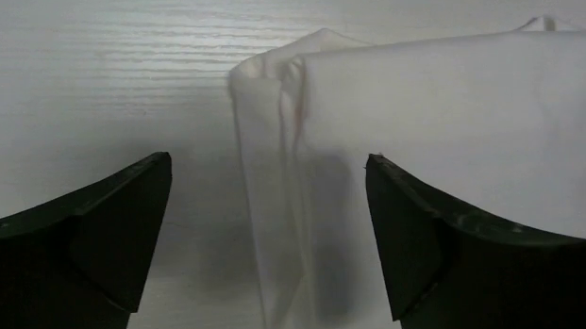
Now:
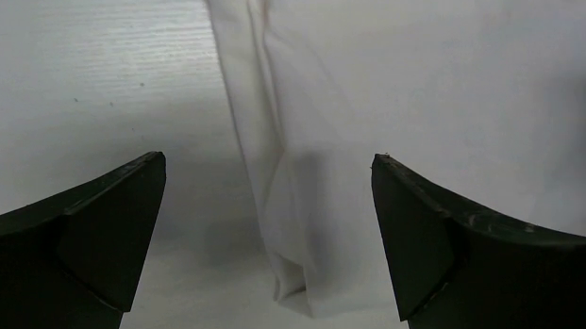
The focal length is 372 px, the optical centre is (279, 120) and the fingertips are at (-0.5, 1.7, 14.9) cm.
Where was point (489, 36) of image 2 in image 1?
[555, 148]
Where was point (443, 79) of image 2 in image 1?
[498, 194]
